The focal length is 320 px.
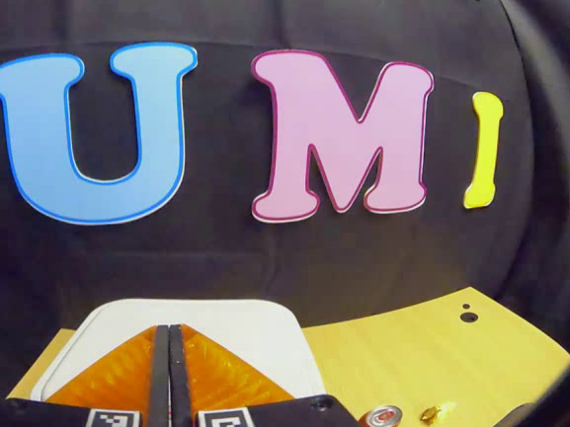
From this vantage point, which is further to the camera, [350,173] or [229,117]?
[350,173]

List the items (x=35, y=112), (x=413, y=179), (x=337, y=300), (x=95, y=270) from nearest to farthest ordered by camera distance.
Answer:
(x=35, y=112) → (x=95, y=270) → (x=413, y=179) → (x=337, y=300)

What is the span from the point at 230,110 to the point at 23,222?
411 mm

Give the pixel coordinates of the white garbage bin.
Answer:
[265, 331]

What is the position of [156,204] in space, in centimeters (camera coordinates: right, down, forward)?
(-19.6, -1.4, 45.5)

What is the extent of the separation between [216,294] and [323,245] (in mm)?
222

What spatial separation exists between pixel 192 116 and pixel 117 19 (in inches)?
8.37

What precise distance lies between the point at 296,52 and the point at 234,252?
1.278 feet

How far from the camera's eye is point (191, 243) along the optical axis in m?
0.51

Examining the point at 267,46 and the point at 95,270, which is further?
the point at 95,270

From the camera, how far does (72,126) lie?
365mm

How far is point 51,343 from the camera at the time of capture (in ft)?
1.62

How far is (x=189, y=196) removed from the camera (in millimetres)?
473

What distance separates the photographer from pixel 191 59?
1.290 feet

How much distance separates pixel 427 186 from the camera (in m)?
0.60

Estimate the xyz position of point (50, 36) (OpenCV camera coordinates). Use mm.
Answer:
(-319, -304, 298)

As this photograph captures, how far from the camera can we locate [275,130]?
473 mm

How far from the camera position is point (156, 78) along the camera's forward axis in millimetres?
385
